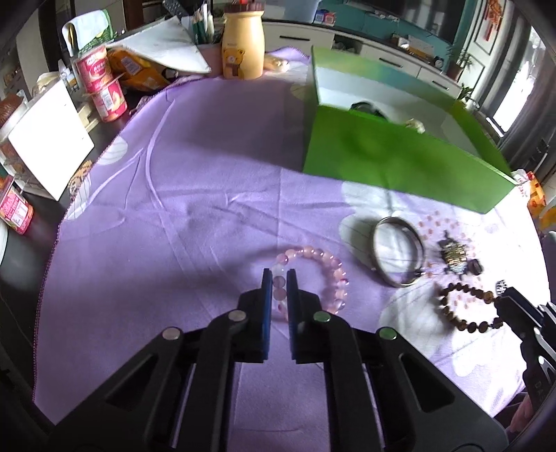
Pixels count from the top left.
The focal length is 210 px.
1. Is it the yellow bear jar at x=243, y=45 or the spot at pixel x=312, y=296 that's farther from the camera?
the yellow bear jar at x=243, y=45
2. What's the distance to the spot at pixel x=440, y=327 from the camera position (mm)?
I'd estimate 125 mm.
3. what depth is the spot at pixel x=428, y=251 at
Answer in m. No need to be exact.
The camera is 0.16 m from the spot at pixel x=428, y=251.
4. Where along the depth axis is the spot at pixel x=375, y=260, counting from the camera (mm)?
It's 150 mm away.
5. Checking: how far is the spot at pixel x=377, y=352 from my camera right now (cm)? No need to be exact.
6 cm or so.
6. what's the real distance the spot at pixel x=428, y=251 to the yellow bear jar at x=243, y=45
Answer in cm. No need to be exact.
Around 36 cm.
